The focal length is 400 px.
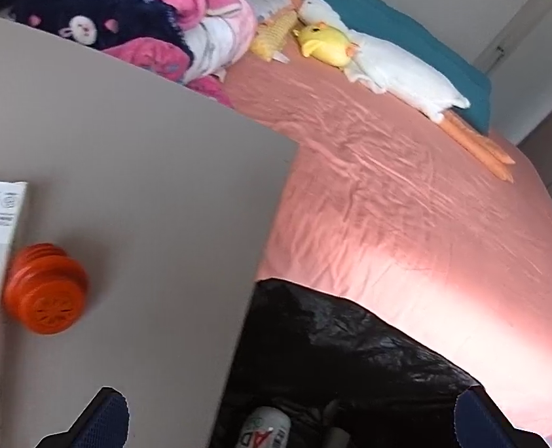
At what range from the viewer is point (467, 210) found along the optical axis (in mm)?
1149

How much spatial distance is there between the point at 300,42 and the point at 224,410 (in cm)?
125.7

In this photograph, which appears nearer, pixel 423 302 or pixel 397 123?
pixel 423 302

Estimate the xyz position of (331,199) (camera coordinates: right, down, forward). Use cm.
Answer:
(11.8, -5.5, 86.7)

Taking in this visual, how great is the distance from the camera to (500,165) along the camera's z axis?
1459 millimetres

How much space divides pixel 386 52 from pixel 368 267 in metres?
0.962

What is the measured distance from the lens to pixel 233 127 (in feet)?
1.199

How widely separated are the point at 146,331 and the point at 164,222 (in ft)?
0.263

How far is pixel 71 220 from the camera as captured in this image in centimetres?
23.1

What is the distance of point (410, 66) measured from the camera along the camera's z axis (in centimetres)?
141.5

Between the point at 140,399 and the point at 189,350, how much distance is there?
4.1cm

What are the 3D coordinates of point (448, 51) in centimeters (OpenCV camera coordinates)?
(82.9, -89.1, 174.9)

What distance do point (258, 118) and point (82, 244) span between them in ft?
2.440

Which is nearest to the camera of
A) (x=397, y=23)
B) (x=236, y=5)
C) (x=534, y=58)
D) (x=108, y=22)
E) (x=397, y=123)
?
(x=108, y=22)

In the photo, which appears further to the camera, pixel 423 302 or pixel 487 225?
pixel 487 225

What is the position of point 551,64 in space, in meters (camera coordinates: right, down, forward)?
(2.739, -1.770, 3.185)

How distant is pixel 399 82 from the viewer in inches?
56.14

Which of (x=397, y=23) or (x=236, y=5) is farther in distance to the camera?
(x=397, y=23)

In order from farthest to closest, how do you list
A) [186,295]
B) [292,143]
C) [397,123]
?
[397,123]
[292,143]
[186,295]

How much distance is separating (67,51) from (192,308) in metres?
0.300

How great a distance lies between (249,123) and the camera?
0.382 meters

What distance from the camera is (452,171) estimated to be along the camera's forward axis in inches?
50.02

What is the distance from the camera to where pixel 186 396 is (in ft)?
0.640
